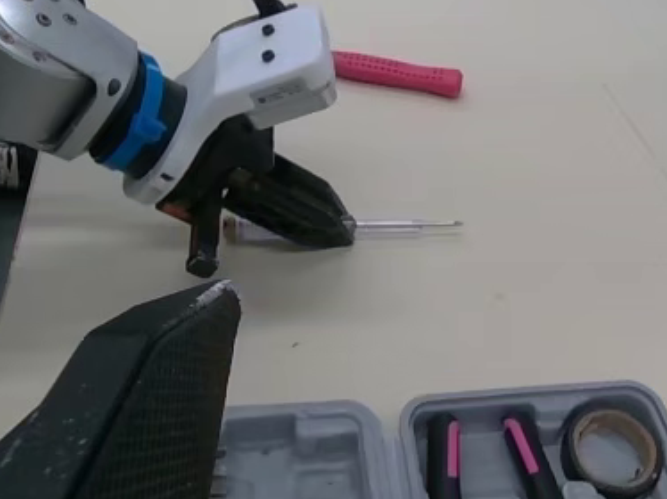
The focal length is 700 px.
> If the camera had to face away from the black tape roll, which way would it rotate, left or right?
left
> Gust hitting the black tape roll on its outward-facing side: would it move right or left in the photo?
left
